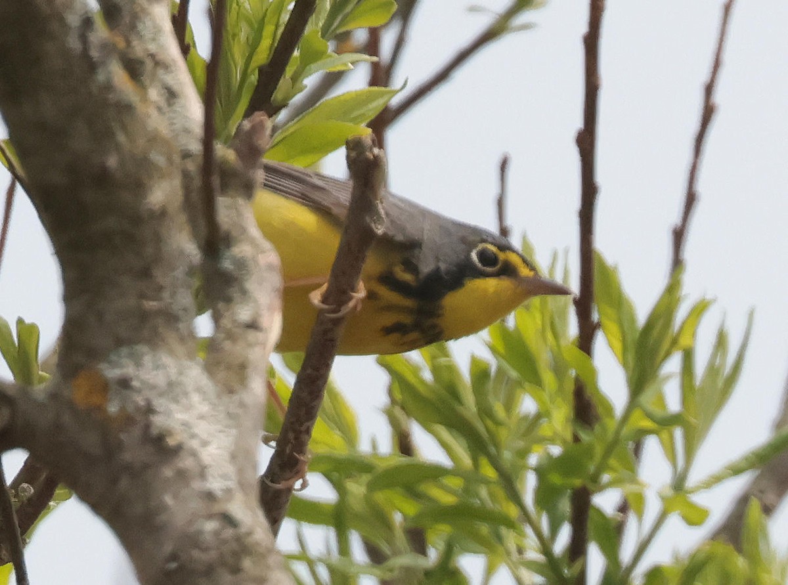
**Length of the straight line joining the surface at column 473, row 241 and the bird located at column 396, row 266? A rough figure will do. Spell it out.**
Three centimetres.

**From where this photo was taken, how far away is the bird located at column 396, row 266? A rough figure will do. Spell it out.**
Thirty-eight centimetres.

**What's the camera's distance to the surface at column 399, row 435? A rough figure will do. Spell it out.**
Thirty-two centimetres.

